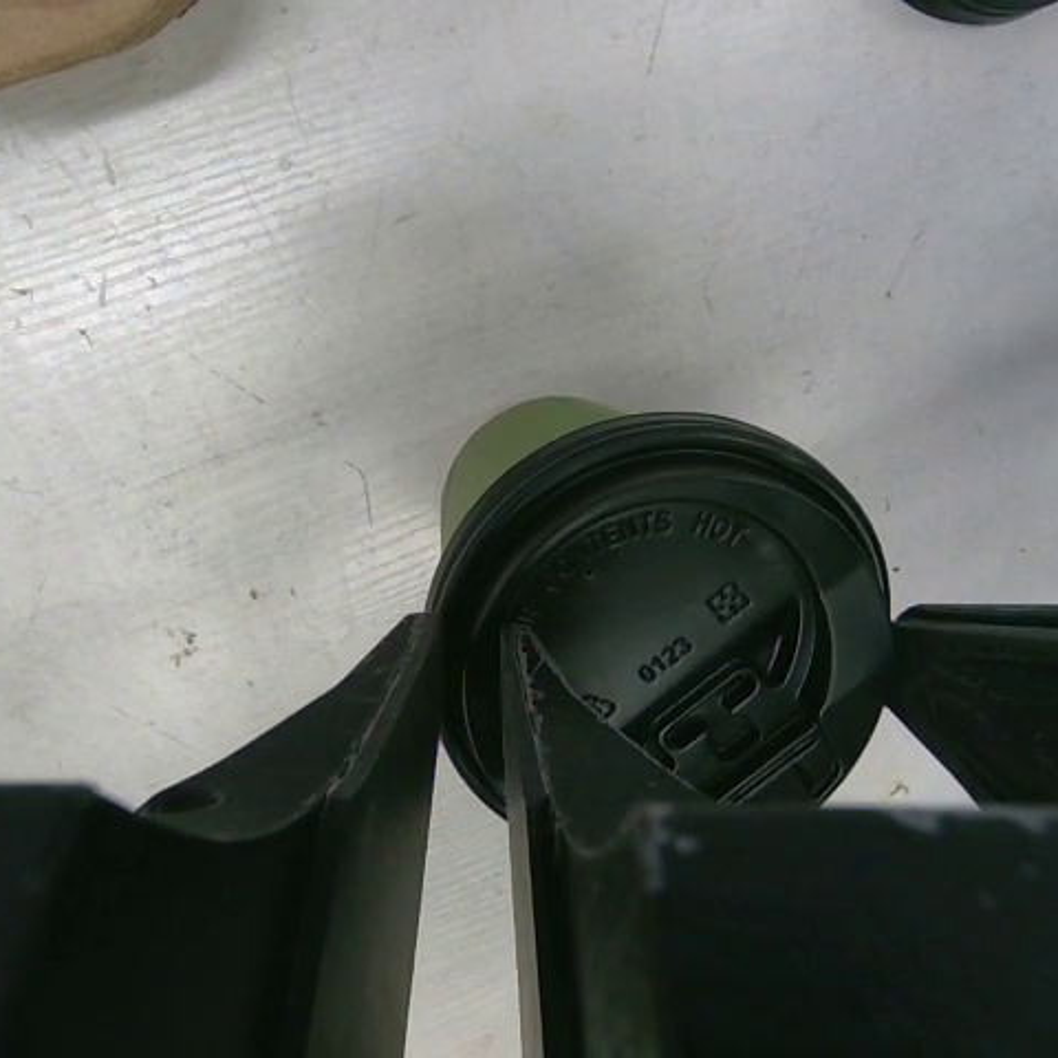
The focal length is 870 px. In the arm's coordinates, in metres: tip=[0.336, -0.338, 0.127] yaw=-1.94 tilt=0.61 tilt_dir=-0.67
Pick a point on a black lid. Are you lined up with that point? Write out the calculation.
Black lid: pixel (691, 567)
Where the gripper would land if it went straight down: (469, 638)
Error right in the image ~ 0.040 m
Error up in the image ~ 0.011 m
Image right, in the arm's axes = (cos(yaw), sin(yaw)) = (cos(-1.94), sin(-1.94)) = (-0.361, -0.933)
Image up, in the arm's axes = (-sin(yaw), cos(yaw)) = (0.933, -0.361)
Move = error right * image right + error up * image up = 0.040 * (-0.361, -0.933) + 0.011 * (0.933, -0.361) = (-0.004, -0.041) m
New position = tip + move = (0.336, -0.338) + (-0.004, -0.041) = (0.332, -0.379) m
Distance to move = sqrt((-0.004)**2 + (-0.041)**2) = 0.041 m
Lined up (within 0.02 m)? 0.041 >= 0.02, so no
